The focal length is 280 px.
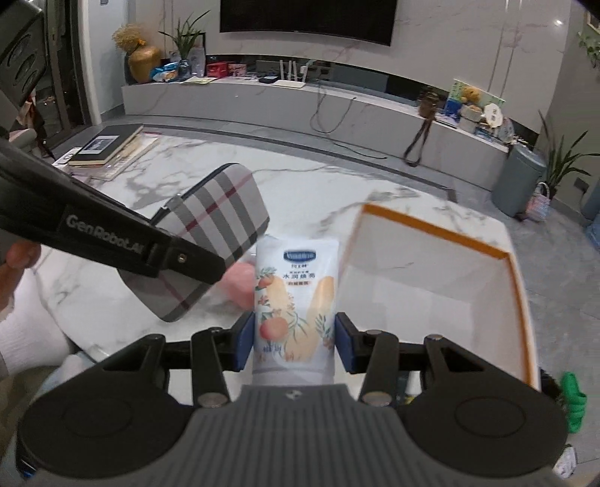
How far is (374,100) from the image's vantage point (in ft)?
5.10

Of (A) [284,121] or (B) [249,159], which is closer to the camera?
(B) [249,159]

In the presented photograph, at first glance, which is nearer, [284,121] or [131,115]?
[284,121]

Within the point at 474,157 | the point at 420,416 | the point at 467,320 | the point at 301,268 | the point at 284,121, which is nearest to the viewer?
the point at 420,416

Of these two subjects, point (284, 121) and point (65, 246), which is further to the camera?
point (284, 121)

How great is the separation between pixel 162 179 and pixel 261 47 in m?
1.72

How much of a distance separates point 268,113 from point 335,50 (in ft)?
2.14

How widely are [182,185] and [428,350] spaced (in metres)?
0.56

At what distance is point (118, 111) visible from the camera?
215.5 cm

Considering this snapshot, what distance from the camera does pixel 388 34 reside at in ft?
4.13

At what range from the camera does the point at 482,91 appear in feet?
4.23

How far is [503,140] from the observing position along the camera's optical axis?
53.65 inches

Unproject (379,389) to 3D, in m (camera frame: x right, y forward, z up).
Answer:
(0.020, 0.059, -0.033)

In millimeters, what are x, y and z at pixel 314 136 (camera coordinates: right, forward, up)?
(126, 1747, 764)

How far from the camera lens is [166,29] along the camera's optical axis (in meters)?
1.61

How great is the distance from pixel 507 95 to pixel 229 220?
2054 millimetres

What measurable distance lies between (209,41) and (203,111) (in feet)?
2.04

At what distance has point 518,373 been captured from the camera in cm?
19.8

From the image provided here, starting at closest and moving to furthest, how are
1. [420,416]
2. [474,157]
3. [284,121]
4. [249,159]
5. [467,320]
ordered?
[420,416] < [467,320] < [249,159] < [474,157] < [284,121]

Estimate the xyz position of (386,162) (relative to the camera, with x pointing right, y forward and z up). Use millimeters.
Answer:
(550, 1582, 542)

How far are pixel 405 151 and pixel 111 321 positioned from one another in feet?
5.75

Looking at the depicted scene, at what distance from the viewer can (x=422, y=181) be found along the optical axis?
1475 millimetres

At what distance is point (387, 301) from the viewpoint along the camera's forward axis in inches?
14.69
